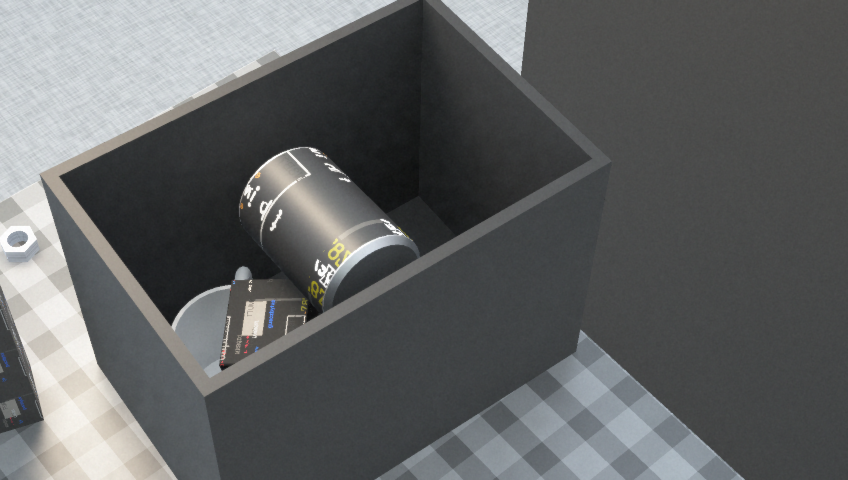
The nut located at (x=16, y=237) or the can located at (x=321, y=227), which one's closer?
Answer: The can.
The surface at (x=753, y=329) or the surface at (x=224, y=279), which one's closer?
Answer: The surface at (x=224, y=279).
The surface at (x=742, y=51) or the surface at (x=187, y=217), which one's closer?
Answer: The surface at (x=187, y=217).
